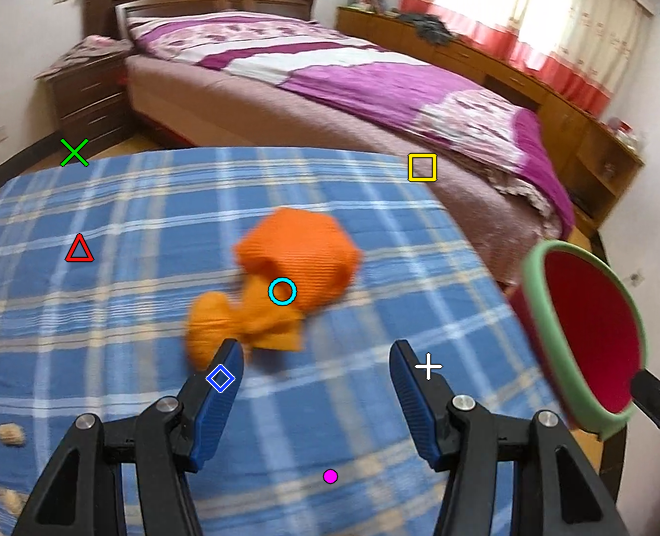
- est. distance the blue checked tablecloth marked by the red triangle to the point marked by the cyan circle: 18.7 cm.
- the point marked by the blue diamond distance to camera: 9.0 cm.
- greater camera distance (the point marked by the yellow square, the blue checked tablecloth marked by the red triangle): The point marked by the yellow square.
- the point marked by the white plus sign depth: 19.7 cm.
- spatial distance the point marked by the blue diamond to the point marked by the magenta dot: 10.0 cm.
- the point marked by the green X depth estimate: 101.9 cm.
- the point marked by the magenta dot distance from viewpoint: 13.8 cm.
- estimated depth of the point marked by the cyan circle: 18.0 cm.
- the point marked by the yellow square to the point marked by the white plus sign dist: 57.2 cm.
